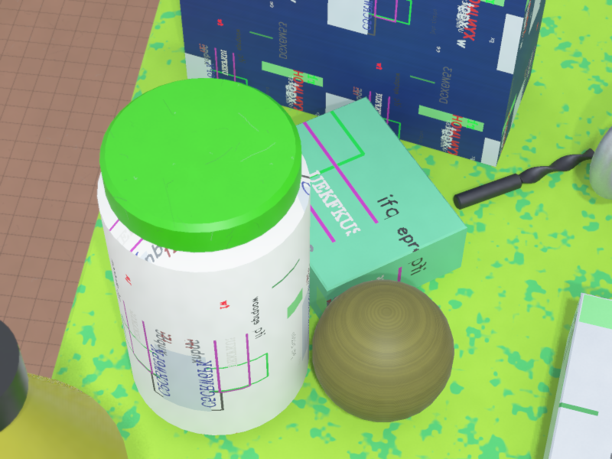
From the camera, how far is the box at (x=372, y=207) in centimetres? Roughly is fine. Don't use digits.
fifty-six centimetres
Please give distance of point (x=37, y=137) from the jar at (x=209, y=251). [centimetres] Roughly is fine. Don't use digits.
one hundred twenty-seven centimetres
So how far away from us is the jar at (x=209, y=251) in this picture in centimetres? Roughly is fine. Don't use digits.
forty-three centimetres
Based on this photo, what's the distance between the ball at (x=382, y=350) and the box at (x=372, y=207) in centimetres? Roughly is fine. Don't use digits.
nine centimetres
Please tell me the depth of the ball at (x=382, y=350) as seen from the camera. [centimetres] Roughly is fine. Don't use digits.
fifty centimetres
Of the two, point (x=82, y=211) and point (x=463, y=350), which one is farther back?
point (x=82, y=211)
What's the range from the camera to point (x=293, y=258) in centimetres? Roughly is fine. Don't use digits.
forty-six centimetres
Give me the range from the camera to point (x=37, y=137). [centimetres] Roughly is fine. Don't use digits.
one hundred sixty-five centimetres
